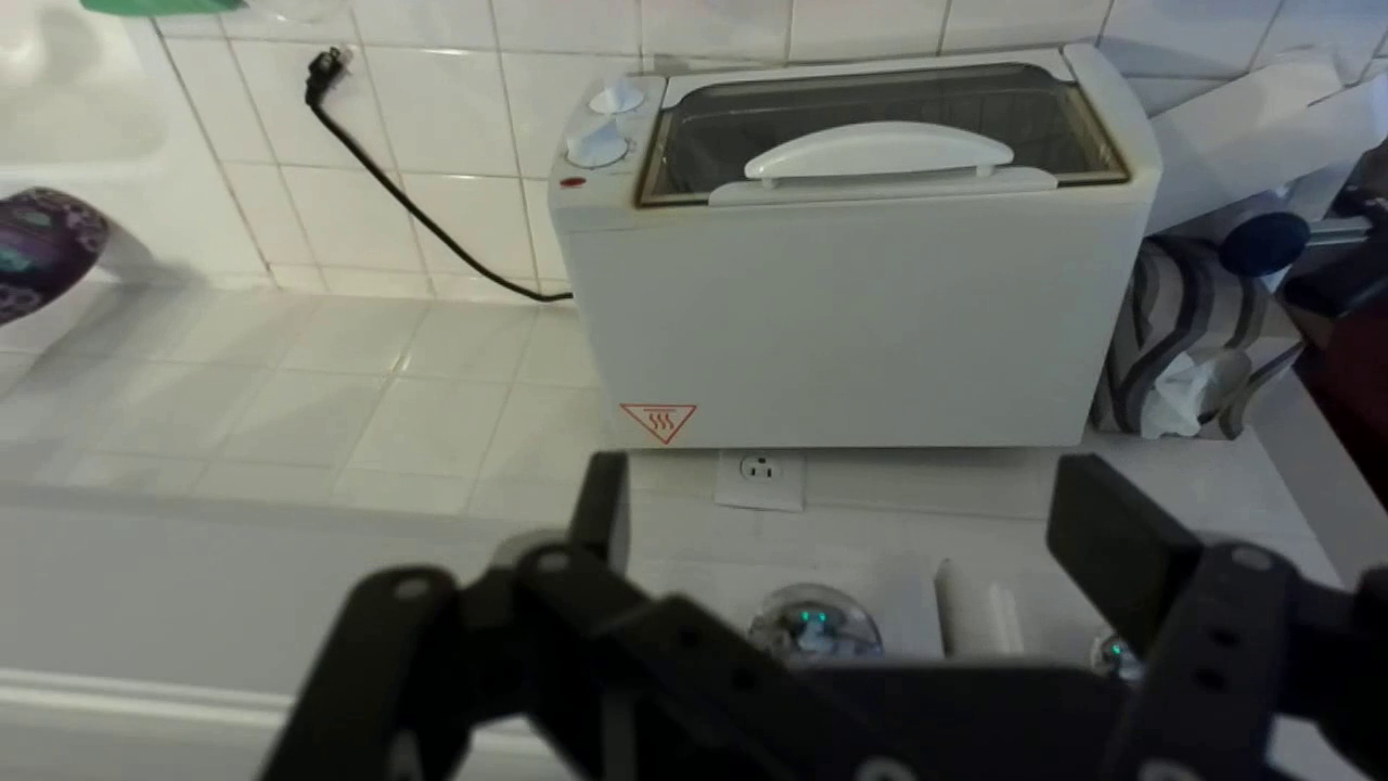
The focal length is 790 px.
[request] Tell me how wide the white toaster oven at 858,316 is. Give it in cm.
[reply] 34.6 centimetres
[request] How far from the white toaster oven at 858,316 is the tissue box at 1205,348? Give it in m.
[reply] 0.297 metres
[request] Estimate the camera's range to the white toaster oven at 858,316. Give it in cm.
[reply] 52.2 centimetres
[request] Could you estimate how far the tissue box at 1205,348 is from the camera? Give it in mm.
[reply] 610 millimetres
